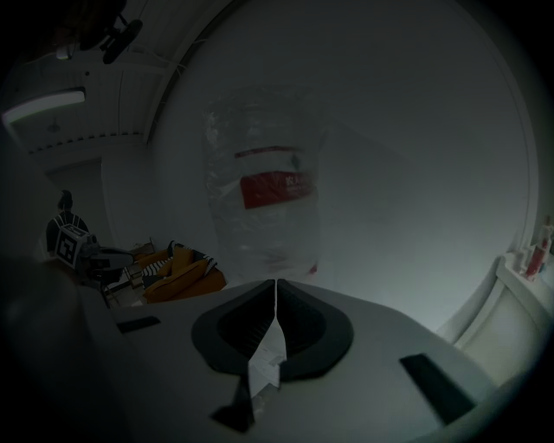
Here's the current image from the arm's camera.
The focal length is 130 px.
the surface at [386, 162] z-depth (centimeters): 28.6
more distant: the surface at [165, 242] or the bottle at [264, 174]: surface at [165, 242]
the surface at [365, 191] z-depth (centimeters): 33.7
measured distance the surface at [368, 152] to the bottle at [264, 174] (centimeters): 31.9
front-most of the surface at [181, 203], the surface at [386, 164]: surface at [386, 164]
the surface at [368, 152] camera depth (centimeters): 30.5
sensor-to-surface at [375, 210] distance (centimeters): 33.4
